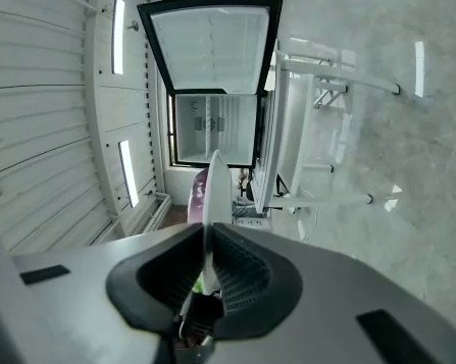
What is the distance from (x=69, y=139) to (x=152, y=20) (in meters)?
1.93

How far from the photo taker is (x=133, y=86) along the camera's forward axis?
7.418 ft

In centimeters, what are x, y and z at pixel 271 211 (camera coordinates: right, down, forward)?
(84.4, 58.1, 298.2)

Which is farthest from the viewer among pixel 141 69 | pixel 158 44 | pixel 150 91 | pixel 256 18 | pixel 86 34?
pixel 150 91

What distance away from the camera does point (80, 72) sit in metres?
1.09

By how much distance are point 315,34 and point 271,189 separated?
1841 millimetres

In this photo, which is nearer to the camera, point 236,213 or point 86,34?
point 86,34

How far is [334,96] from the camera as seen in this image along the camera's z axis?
1.11m

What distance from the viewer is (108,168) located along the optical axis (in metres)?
1.85

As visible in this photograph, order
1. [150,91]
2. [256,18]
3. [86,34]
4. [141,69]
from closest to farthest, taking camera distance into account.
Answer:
1. [256,18]
2. [86,34]
3. [141,69]
4. [150,91]

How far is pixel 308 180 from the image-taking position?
1.69m

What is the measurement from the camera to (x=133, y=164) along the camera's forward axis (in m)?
2.77

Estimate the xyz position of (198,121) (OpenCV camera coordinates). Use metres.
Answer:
(-0.185, -0.378, 0.904)

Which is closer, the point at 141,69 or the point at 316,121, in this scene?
the point at 316,121

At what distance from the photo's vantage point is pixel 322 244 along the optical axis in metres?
1.38

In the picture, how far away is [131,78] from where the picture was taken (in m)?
2.13

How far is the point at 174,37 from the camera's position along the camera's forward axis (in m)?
0.35

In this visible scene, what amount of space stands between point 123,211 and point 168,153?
1.85m

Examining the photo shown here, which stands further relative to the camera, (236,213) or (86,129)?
(236,213)

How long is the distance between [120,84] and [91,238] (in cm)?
259.8

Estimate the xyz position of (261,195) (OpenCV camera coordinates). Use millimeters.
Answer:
(172, 70, 796)

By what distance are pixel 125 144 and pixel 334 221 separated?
270.6 cm

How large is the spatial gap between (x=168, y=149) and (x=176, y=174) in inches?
26.51
